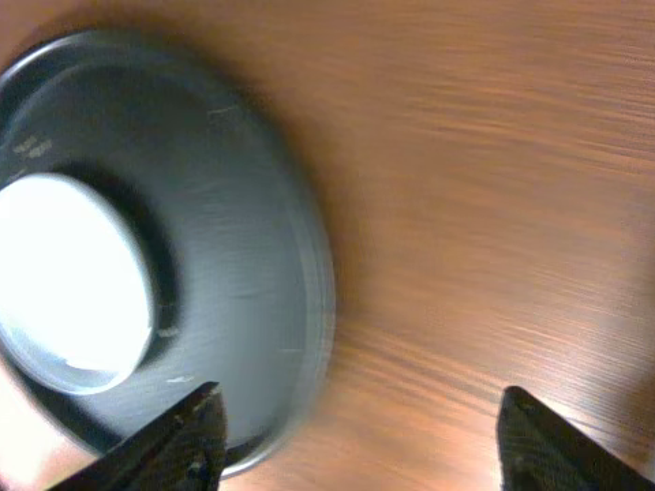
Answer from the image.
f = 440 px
If we only count the gripper's forward direction, how far is the black tray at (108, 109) from the fingertips (inches)? Leave out the unit.

10.9

Would you say the black tray is left or right of the gripper?

left

